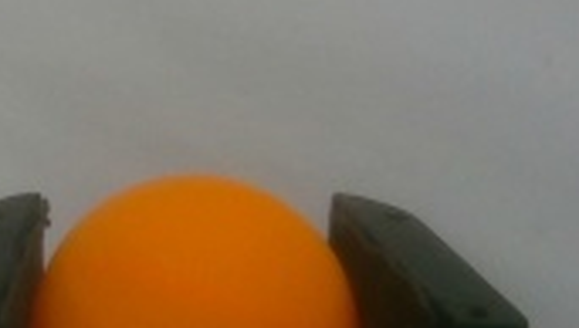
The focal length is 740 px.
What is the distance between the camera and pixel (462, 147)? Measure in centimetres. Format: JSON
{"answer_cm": 15.5}
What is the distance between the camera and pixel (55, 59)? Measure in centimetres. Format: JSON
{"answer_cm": 14.6}
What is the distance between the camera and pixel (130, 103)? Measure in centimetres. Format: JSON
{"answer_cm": 14.4}
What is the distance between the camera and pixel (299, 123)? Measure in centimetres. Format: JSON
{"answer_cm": 15.0}
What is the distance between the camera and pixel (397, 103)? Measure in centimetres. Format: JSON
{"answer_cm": 15.8}
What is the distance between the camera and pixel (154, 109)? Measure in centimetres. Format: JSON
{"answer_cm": 14.4}
